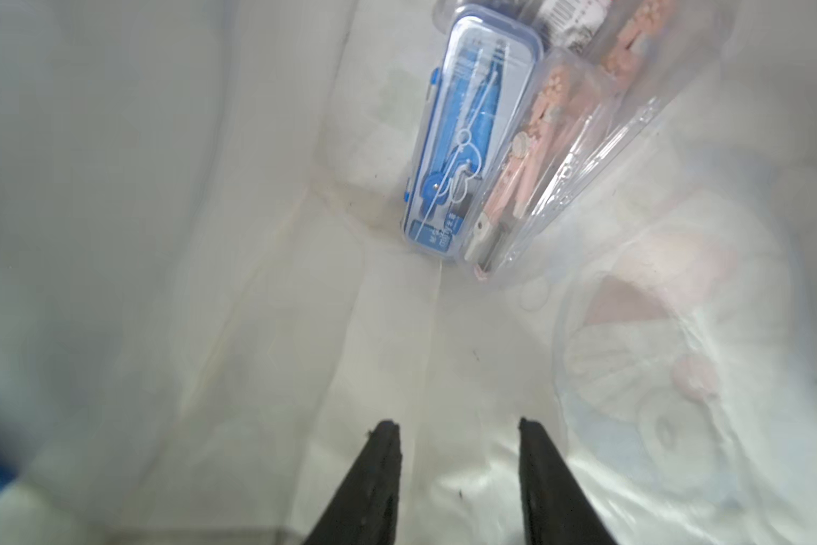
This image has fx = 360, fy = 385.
Question: wondering how long the case @ (493,49) is
[m] Reply in plain English.
Answer: 0.141 m end to end.

Question: In this picture, how far from the camera is the case @ (493,49), in m? Reply in plain English.
Answer: 0.174 m, roughly.

Question: How far should the jaws open to grab the case @ (493,49), in m? Reply in plain English.
Answer: About 0.045 m across.

